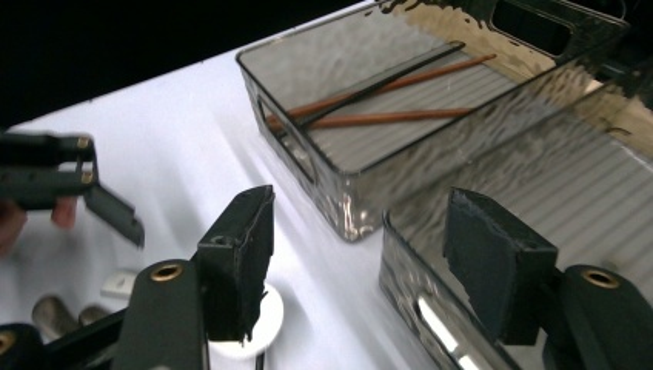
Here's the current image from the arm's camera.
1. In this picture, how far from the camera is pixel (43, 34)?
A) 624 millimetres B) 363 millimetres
B
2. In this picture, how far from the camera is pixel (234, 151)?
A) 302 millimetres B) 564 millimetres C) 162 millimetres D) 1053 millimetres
A
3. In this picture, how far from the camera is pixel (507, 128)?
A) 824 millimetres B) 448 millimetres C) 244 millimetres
C
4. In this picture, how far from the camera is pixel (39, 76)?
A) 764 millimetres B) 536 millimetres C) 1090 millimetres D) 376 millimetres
D
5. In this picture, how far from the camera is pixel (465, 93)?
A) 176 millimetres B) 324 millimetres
B
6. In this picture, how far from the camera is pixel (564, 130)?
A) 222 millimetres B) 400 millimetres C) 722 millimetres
A
